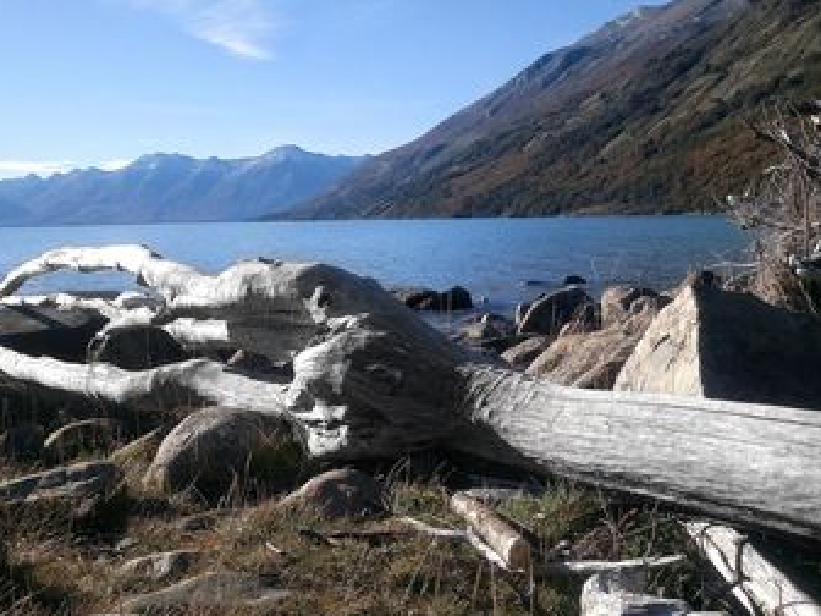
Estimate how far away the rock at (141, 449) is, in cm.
649.4
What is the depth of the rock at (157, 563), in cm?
428.5
